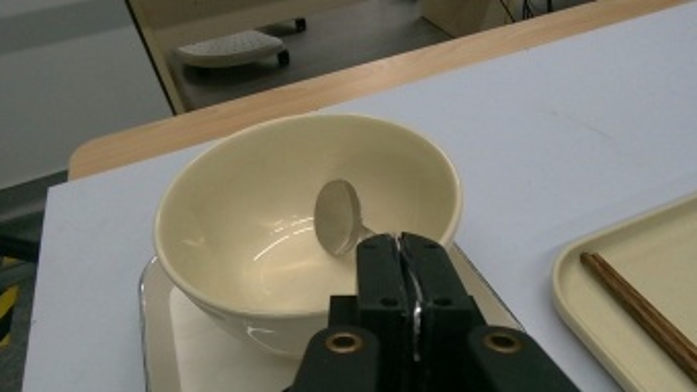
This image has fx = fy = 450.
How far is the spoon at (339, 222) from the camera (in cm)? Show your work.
Actual size ≈ 3.5 cm
Edges: (325, 186), (350, 249)
Size in the image = √((350 - 325)² + (249 - 186)²) = 68 px
Depth = focal length × actual size / size in the image = 450 × 3.5 / 68 = 23.2 cm
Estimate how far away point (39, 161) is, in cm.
123.1
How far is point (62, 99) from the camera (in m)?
1.156
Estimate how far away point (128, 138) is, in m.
0.393
